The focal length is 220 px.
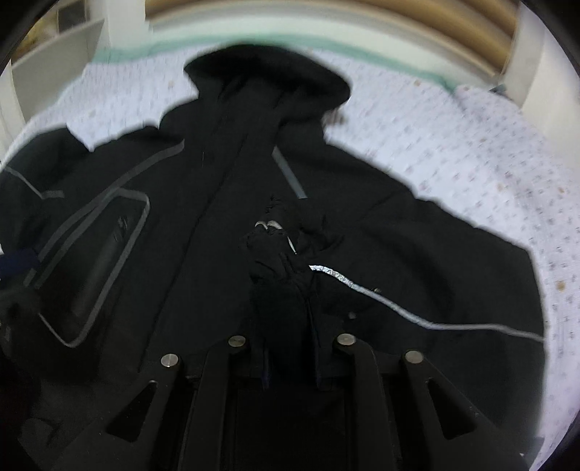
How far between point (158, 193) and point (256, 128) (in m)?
0.13

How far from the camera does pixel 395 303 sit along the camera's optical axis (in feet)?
0.45

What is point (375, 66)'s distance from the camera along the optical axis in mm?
483

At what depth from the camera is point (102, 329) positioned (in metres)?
0.13

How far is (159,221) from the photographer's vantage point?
19.1cm

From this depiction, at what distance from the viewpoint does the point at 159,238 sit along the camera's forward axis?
0.18 meters

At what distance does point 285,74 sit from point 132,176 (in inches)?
10.45

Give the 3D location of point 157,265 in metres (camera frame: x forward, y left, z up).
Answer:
(0.169, 0.111, -0.018)

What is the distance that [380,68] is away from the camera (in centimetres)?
48.0

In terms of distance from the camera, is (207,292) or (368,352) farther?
(207,292)

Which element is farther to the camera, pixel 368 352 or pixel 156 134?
pixel 156 134

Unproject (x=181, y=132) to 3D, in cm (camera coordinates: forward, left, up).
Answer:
(23.4, 13.1, 13.9)

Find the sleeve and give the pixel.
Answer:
(279, 254)

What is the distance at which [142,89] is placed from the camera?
393 mm

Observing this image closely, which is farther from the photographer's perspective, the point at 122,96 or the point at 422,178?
the point at 122,96

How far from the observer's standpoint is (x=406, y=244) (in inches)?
5.92

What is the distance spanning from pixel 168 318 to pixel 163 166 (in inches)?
7.06

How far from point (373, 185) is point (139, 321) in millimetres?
245
